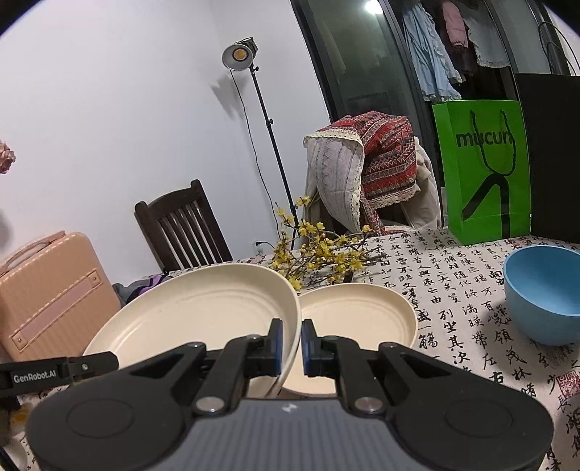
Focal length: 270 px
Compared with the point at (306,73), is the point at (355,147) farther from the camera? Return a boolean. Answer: false
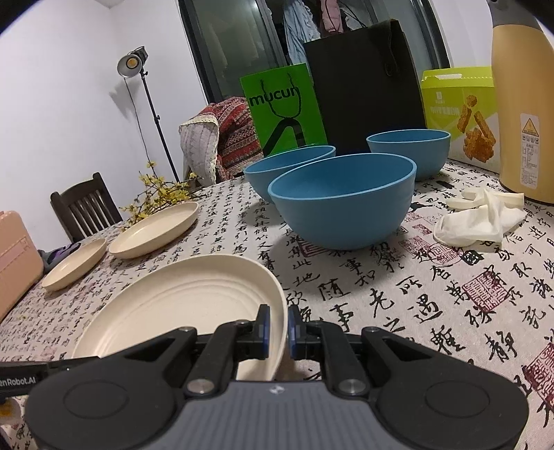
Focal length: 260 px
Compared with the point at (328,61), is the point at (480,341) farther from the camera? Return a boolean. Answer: false
